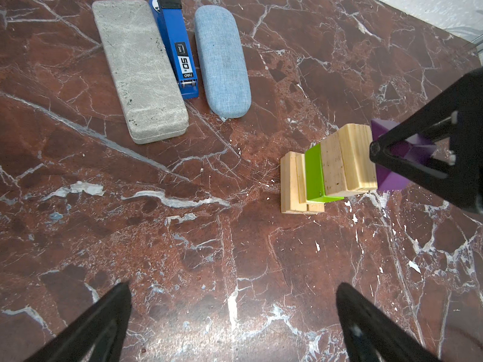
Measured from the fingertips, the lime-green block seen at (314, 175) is 7.2 inches away.
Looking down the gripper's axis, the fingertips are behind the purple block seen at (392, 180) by 3.5 inches.
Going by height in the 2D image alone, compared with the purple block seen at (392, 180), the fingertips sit lower.
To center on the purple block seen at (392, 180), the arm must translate right.
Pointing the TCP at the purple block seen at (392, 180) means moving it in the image up.
